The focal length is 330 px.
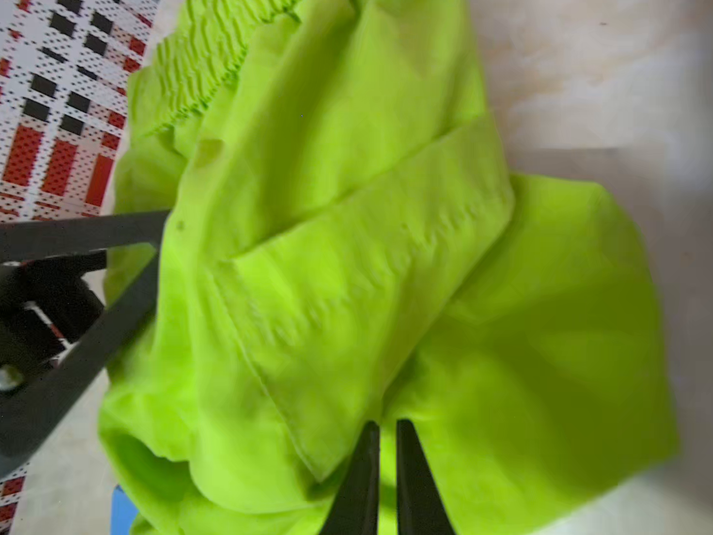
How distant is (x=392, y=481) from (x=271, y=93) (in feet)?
0.432

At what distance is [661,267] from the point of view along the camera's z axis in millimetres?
110

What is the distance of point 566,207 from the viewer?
0.121m

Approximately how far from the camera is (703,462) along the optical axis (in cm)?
9.8

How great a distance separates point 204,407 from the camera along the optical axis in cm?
10.4

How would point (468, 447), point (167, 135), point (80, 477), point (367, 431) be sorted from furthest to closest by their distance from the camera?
1. point (80, 477)
2. point (167, 135)
3. point (468, 447)
4. point (367, 431)

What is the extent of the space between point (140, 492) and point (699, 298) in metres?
0.220

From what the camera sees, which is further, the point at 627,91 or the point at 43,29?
the point at 43,29

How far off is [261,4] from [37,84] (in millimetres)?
494

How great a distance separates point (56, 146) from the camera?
1.555ft

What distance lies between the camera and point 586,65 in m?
0.133

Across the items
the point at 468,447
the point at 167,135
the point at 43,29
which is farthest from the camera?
the point at 43,29

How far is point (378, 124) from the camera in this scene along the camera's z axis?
0.110 meters

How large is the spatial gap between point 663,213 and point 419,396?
0.371 feet

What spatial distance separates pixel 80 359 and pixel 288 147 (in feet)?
0.293

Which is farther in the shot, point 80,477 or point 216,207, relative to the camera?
point 80,477

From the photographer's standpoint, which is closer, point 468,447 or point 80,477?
point 468,447

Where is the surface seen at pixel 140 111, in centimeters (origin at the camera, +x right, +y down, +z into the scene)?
(-10.2, -7.0, 16.5)

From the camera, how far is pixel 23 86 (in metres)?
0.443

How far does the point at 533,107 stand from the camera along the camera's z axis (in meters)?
0.144

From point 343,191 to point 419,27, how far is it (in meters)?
0.073

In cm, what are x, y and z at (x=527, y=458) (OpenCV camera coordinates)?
(6.1, 6.3, 11.2)

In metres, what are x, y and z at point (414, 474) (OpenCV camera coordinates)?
(0.013, 0.041, 0.070)
